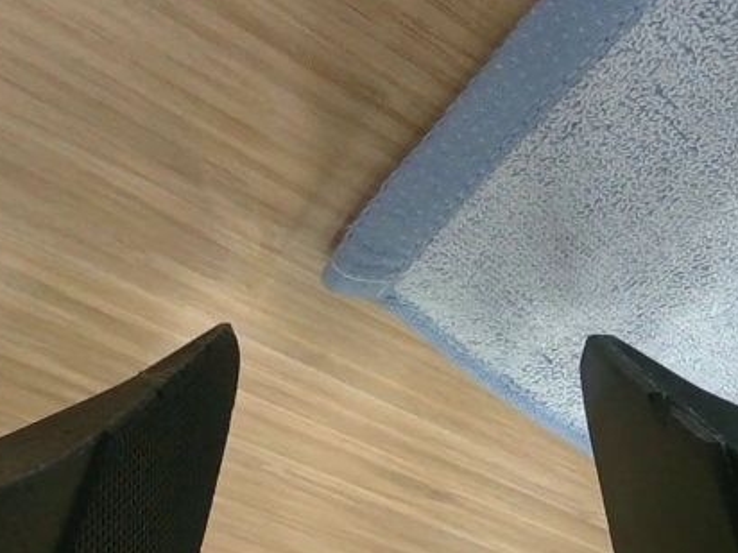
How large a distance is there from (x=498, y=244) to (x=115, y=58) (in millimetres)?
86

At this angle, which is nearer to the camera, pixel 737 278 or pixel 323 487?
pixel 737 278

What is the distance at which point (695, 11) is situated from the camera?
4.77 inches

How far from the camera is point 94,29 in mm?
132

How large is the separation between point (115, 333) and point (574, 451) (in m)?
0.125

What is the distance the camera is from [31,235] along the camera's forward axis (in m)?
0.161

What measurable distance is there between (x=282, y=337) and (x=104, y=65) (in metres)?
0.073

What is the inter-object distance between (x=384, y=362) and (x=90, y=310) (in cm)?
7.1

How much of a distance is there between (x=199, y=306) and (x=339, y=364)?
1.45 inches

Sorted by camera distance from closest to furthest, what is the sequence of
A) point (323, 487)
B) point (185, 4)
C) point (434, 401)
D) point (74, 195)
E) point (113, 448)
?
1. point (113, 448)
2. point (185, 4)
3. point (74, 195)
4. point (434, 401)
5. point (323, 487)

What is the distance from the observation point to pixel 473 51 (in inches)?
5.10

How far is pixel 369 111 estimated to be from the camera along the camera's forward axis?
0.453 ft

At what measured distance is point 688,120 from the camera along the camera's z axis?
134mm

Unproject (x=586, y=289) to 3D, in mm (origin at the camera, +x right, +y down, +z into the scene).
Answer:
(51, 3, 161)

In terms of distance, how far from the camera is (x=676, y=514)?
0.095 metres

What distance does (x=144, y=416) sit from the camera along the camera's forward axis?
100 millimetres

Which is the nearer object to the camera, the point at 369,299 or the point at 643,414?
the point at 643,414

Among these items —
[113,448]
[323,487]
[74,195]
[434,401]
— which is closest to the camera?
[113,448]

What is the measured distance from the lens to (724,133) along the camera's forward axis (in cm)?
13.5

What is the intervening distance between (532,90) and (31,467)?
4.06 inches

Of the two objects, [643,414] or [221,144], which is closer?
[643,414]

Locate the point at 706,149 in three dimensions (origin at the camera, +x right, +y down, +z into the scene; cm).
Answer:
(6.9, -2.6, 13.7)

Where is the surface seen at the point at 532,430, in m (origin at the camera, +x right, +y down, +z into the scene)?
(0.045, 0.042, 0.190)
